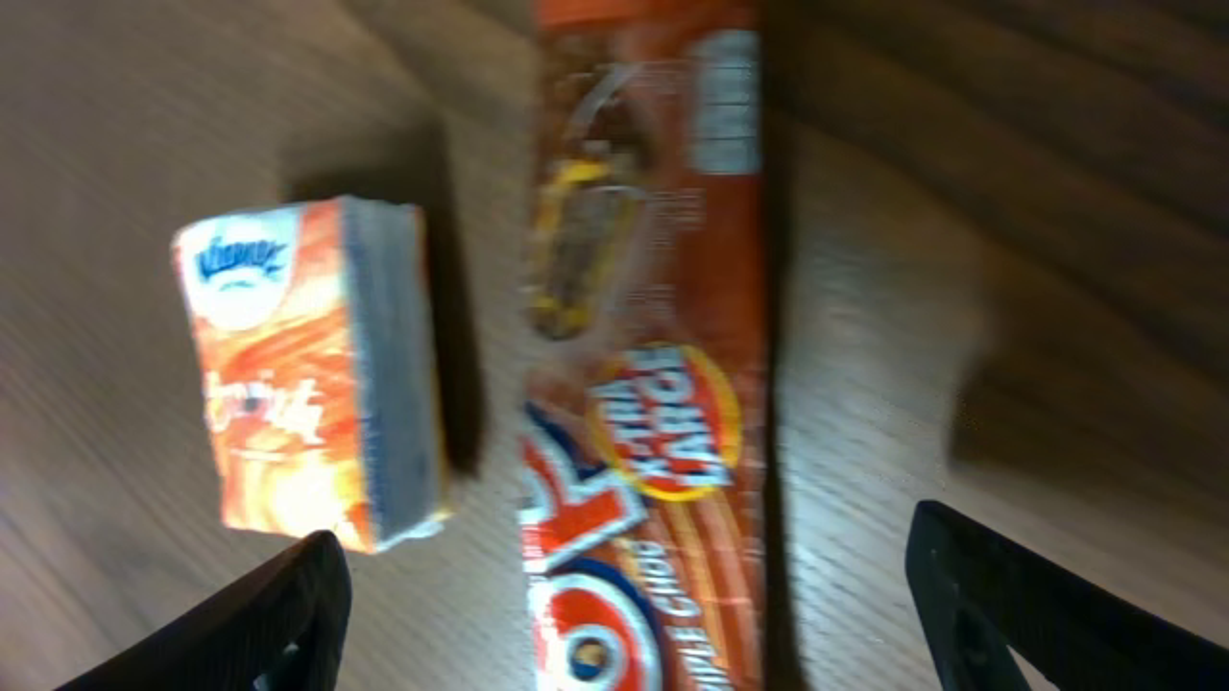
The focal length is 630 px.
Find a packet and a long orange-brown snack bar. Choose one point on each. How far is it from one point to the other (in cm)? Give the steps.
Packet: at (304, 271), depth ≈ 12.3 cm
Long orange-brown snack bar: at (642, 430), depth ≈ 10.8 cm
Difference across the image ≈ 7.2 cm
Depth difference = 12.3 − 10.8 = 1.5 cm
Total distance = √(difference across the image² + depth difference²) = √(7.2² + 1.5²) = 7.4 cm
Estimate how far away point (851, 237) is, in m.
0.108
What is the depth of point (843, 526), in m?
0.119
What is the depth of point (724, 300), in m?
0.100
